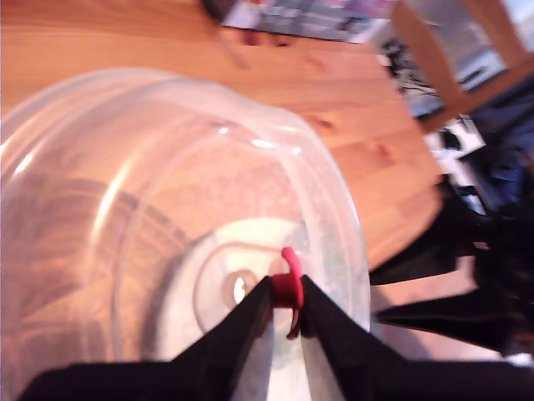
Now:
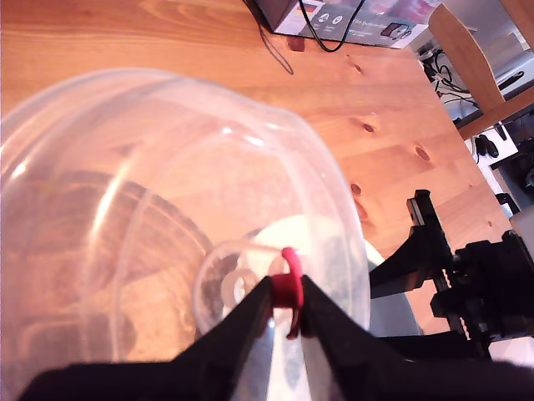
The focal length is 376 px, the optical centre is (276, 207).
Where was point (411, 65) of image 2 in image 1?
[372, 60]
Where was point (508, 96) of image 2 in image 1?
[472, 90]
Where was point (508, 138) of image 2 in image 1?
[473, 131]
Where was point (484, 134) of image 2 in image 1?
[449, 128]
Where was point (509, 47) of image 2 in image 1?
[468, 42]
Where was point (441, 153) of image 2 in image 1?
[403, 149]
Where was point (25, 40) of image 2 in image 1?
out of view
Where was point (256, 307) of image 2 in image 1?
on the gripper
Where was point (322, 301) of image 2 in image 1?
on the gripper
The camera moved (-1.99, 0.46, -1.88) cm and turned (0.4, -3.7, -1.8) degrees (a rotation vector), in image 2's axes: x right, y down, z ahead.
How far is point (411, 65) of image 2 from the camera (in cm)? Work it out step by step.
Match in image 1: (372, 60)
Lens distortion: small
With the camera's turn undone = (372, 60) rotated by (-0.4, 3.7, 1.8) degrees = (403, 64)
Disparity in x = 403 − 411 = -8 px, too small to triangulate
Estimated depth ≈ 63.7 cm
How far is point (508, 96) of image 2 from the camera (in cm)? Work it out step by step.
Match in image 1: (472, 90)
Lens distortion: small
With the camera's turn undone = (472, 90) rotated by (-0.4, 3.7, 1.8) degrees = (507, 95)
Disparity in x = 507 − 508 = -1 px, too small to triangulate
Estimated depth ≈ 83.8 cm
